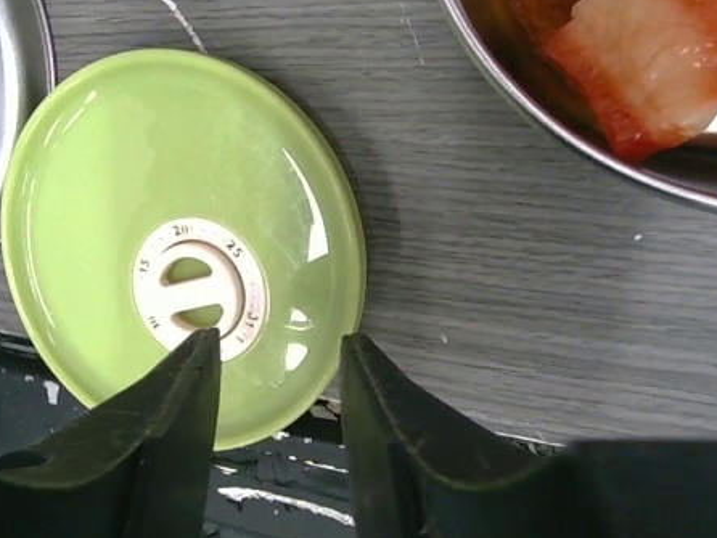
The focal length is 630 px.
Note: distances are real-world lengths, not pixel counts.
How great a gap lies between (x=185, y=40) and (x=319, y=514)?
0.482 ft

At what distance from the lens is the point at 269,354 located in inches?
6.87

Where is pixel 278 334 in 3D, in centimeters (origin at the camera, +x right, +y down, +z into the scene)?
(-2.2, 1.8, 17.3)

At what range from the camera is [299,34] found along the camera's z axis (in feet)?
0.54

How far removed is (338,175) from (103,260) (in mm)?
78

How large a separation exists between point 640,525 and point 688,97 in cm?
7.8

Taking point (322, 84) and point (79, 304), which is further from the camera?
point (79, 304)

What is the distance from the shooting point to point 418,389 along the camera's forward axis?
0.349 feet

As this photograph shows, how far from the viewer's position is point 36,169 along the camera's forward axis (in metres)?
0.18

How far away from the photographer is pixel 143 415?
0.296ft

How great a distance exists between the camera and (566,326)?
0.540 ft

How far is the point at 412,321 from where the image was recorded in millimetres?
175

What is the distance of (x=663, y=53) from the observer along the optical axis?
9.7 cm

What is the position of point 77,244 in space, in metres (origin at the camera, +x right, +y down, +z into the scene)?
(-0.084, -0.007, 0.182)

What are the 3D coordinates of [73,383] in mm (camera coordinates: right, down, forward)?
(-90, 36, 190)

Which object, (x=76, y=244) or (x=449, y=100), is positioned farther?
(x=76, y=244)

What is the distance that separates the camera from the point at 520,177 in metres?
0.16

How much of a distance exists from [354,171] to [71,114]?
8.2 cm

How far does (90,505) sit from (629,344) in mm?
145

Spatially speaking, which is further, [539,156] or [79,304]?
[79,304]

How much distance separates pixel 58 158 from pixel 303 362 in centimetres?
9.3
